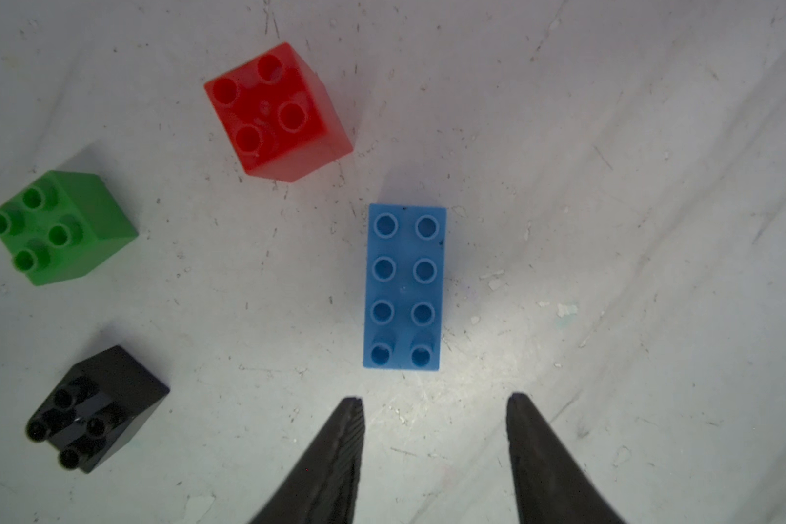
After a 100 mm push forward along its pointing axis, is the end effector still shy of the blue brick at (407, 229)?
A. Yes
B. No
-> B.
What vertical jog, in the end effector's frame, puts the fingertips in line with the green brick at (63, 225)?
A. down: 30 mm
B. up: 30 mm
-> B.
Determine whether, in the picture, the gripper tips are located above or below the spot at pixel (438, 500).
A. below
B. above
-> B.
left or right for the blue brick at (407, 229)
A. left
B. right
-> A.
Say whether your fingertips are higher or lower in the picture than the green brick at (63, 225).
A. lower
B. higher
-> A.
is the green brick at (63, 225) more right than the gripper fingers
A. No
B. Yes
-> A.
